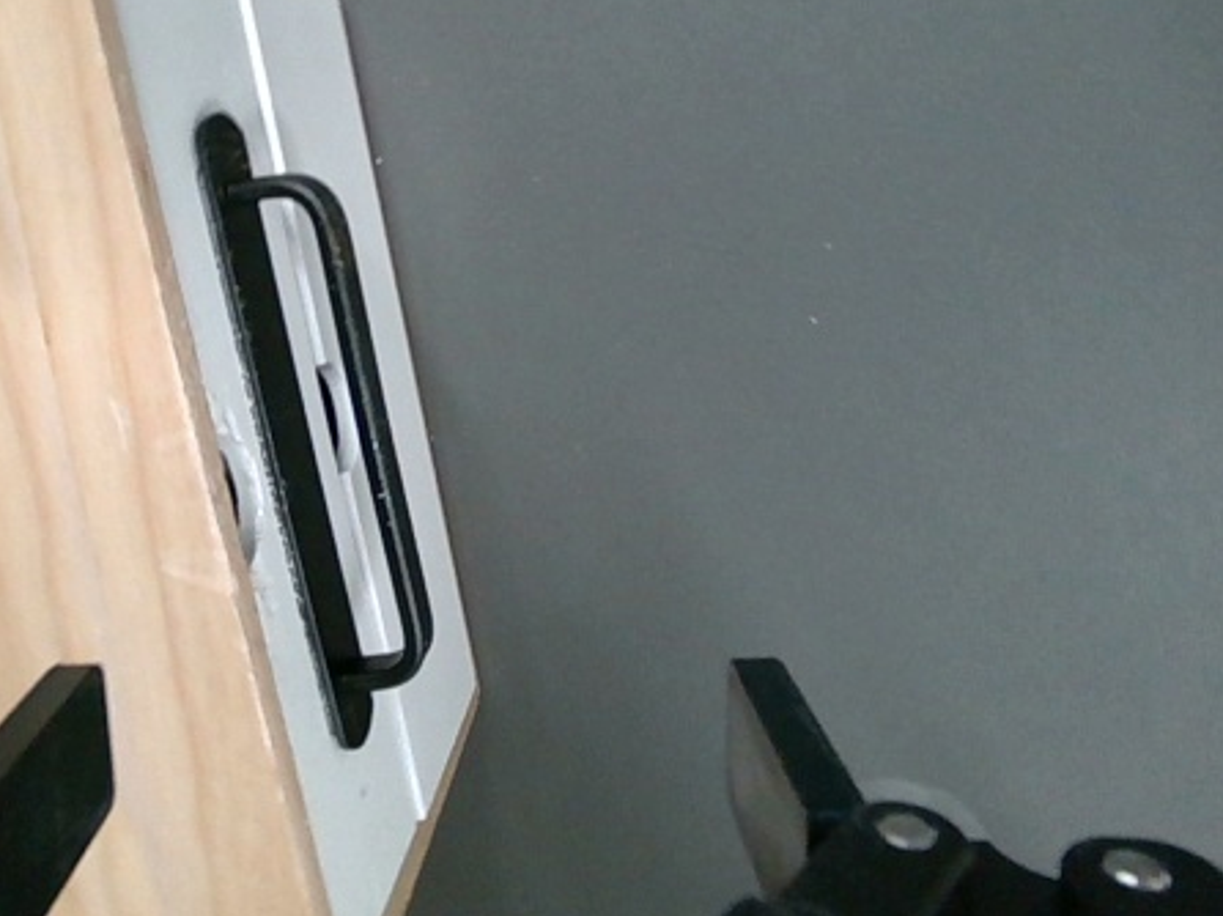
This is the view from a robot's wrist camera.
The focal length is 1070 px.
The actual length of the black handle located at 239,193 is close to 16.2 centimeters.
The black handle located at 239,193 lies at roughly 31.0 centimeters from the camera.
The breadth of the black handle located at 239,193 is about 3.7 centimeters.
